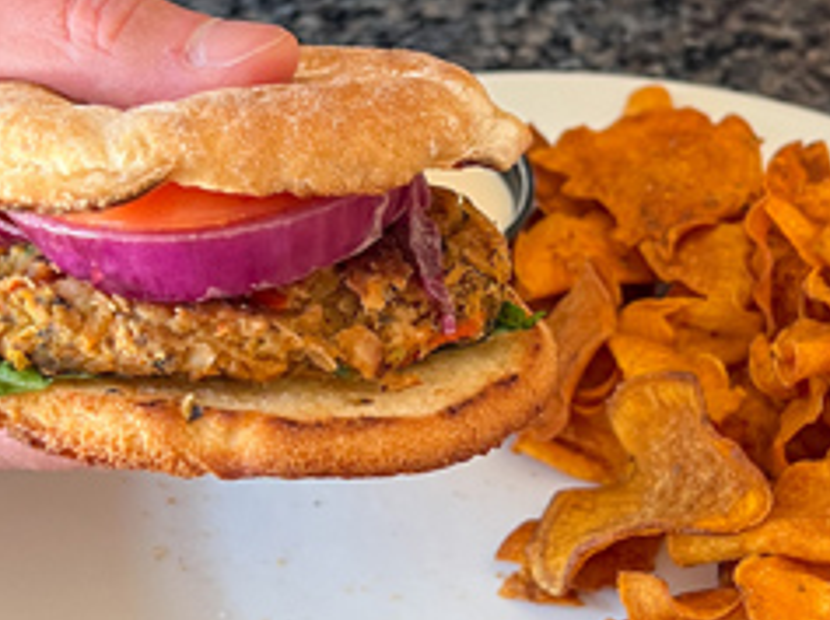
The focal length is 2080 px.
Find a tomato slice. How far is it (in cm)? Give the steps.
Pixel: (187, 211)
Edge pixels: (71, 222), (306, 204)
Apparent span = √((306 - 71)² + (222 - 204)²) = 236 px
Physical span ≈ 3.9 cm
Distance from the camera = focal length × physical span / apparent span = 2080 × 3.9 / 236 = 34.4 cm
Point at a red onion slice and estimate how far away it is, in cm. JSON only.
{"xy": [194, 250], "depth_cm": 34.6}
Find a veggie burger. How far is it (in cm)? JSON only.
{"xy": [215, 274], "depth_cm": 35.1}
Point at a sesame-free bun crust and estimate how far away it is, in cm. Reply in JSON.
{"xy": [218, 134], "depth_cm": 33.2}
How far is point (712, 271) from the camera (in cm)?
43.1
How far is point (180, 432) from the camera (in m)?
0.346
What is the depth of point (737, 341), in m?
0.424
